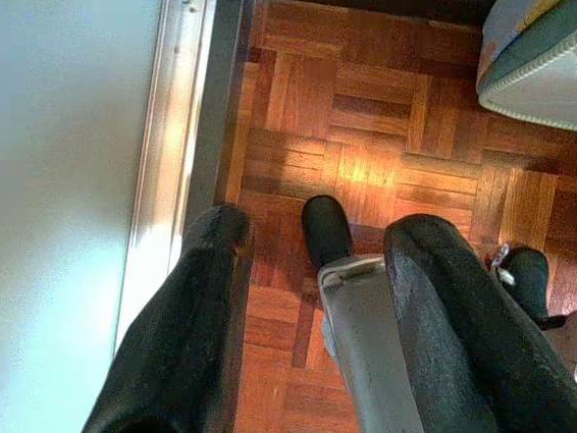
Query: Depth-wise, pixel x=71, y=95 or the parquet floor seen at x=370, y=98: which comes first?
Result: Pixel x=71, y=95
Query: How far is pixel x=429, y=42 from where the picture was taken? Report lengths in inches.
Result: About 24.5 in
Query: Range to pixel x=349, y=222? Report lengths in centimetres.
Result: About 64.5 cm
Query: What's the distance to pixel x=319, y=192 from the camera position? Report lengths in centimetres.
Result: About 64.4 cm
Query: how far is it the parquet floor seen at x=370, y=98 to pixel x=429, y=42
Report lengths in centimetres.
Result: About 12.3 cm
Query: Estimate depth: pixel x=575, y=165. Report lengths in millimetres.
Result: About 630 mm
